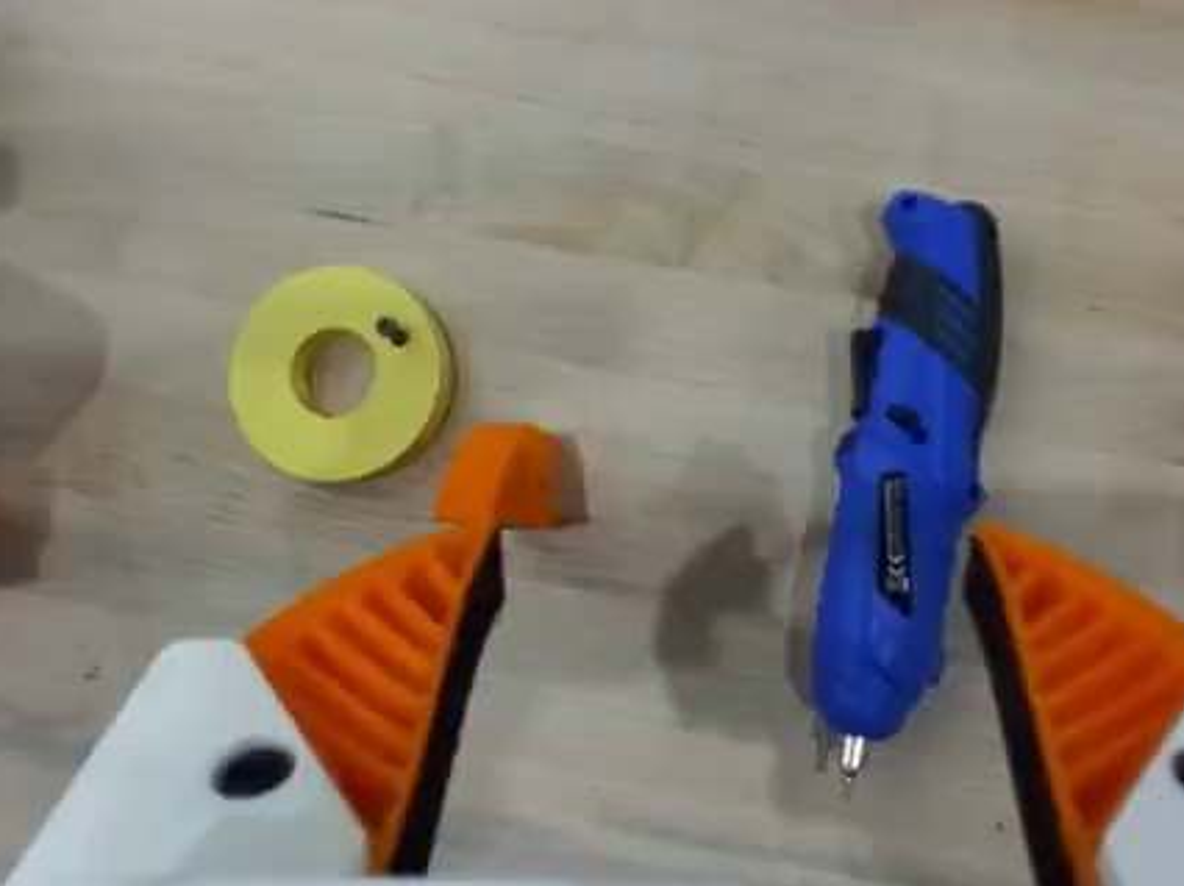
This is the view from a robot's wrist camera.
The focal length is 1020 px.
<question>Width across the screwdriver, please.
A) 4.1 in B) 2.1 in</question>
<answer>B) 2.1 in</answer>
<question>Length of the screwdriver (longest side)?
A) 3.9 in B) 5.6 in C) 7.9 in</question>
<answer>C) 7.9 in</answer>
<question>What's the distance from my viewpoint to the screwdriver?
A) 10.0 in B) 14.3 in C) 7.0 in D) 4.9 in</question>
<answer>B) 14.3 in</answer>
